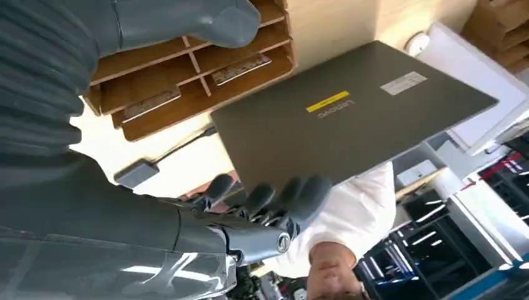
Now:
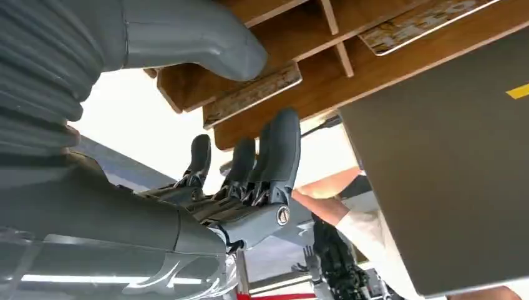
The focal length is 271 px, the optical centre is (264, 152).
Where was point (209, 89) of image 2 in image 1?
[121, 99]
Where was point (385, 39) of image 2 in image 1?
[222, 77]
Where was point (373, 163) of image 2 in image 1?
[236, 153]
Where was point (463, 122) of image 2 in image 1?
[285, 125]
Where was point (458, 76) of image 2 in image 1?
[284, 98]
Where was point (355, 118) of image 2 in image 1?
[224, 126]
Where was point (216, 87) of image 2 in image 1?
[126, 98]
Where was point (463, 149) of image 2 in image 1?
[284, 140]
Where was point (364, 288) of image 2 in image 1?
[258, 292]
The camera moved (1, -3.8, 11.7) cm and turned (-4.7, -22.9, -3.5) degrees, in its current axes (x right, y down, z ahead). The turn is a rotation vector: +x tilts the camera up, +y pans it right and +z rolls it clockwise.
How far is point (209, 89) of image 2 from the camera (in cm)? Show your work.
Match in image 1: (121, 99)
Lens distortion: small
Corrected for the turn = (121, 99) rotated by (4.7, 22.9, 3.5) degrees = (243, 78)
Parallax in x = 243 - 209 = 34 px
Pixels from centre = 243 - 264 = -21 px
Depth = (focal length * move right - pixels from centre * move ahead) / parallax = (271 * 1 - (-21) * 11.7) / 34 = (271 - (-245.7)) / 34 = 516.7 / 34 = 15.2 cm
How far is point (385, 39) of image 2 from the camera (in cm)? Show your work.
Match in image 1: (222, 77)
Lens distortion: small
Corrected for the turn = (222, 77) rotated by (4.7, 22.9, 3.5) degrees = (338, 51)
Parallax in x = 338 - 385 = -47 px
Pixels from centre = 338 - 264 = 74 px
Depth = (focal length * move right - pixels from centre * move ahead) / parallax = (271 * 1 - 74 * 11.7) / (-47) = (271 - 865.8) / (-47) = -594.8 / (-47) = 12.7 cm
